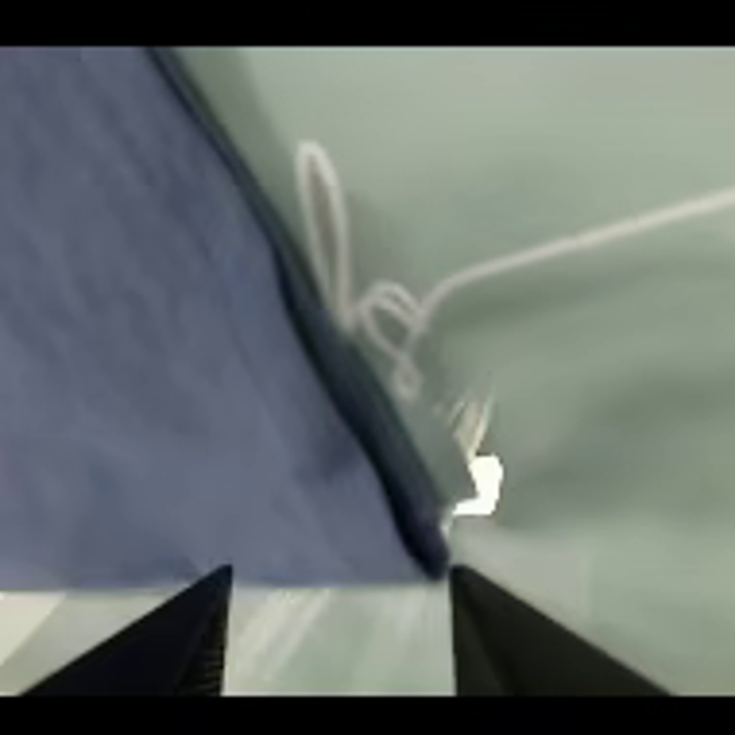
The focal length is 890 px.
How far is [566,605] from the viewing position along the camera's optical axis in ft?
0.605

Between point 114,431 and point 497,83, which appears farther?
point 114,431

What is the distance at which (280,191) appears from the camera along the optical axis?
159 mm

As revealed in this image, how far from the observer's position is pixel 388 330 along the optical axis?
165mm

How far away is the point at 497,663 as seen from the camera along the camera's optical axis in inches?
6.26

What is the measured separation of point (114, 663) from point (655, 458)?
0.097m

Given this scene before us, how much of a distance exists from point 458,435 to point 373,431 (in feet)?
0.062

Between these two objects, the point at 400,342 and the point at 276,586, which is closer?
the point at 400,342

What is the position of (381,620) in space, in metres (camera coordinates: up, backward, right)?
(-0.063, -0.216, 0.003)

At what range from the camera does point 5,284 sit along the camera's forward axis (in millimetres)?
206

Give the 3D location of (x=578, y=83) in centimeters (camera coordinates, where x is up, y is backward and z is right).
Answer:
(3.9, -12.7, 2.9)

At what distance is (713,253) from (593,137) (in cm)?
2.4

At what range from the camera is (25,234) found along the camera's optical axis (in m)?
0.194

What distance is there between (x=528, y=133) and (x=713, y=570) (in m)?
0.087

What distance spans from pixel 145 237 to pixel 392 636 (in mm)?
113

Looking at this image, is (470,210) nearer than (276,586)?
Yes

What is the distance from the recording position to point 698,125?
12.3 cm

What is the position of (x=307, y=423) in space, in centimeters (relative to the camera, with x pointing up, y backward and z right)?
(-1.2, -18.5, -1.3)

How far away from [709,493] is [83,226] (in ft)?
0.433

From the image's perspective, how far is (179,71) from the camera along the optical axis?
6.10 inches

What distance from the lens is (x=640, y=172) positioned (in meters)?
0.130
